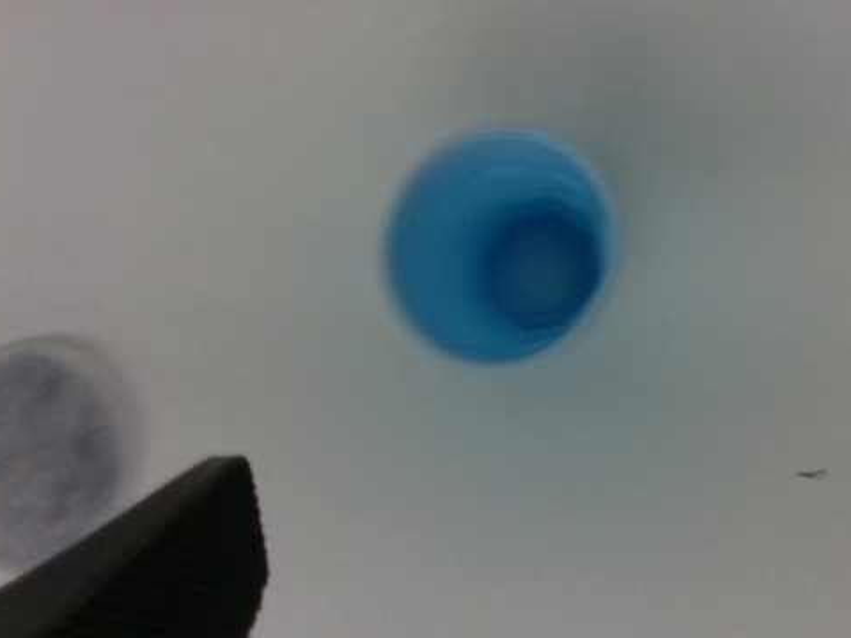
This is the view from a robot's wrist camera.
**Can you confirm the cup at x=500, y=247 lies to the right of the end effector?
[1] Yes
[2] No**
2

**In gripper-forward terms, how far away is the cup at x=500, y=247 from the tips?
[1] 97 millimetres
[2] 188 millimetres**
2

